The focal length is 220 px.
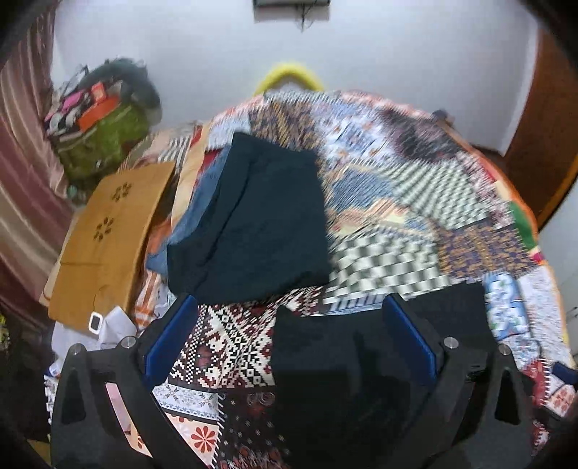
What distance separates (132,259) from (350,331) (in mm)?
428

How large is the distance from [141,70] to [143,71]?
0.077 feet

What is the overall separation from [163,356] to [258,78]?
1.44m

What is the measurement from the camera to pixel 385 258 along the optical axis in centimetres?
26.5

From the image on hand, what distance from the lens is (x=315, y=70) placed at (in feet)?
3.55

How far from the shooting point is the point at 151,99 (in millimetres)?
1020

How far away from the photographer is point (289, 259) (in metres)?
0.30

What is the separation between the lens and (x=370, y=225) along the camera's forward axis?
0.30 m

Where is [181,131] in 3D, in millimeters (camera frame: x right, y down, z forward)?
(-425, -399, 733)

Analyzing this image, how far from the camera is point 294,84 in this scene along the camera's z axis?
3.735 ft

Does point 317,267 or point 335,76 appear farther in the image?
point 335,76

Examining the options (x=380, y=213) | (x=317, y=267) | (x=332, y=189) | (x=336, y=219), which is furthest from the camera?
(x=332, y=189)

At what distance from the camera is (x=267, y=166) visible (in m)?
0.41

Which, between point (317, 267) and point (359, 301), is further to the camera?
point (317, 267)

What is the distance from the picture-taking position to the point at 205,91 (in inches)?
44.29

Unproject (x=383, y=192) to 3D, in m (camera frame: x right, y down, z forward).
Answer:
(0.158, -0.068, 0.348)

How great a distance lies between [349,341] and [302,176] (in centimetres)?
31.2
